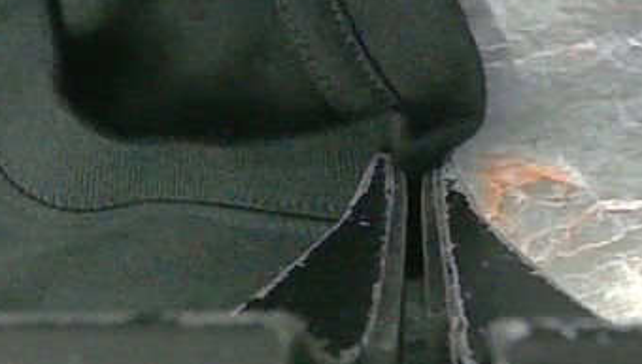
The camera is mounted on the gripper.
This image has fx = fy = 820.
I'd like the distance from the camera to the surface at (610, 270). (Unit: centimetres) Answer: approximately 15.2 centimetres
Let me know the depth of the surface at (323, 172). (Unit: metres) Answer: approximately 0.155 metres
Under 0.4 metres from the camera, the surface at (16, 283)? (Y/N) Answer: Y
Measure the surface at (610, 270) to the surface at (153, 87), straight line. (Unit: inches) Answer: approximately 3.7 inches
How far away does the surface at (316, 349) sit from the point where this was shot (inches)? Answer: approximately 1.7 inches
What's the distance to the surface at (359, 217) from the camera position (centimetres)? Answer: approximately 11.0 centimetres
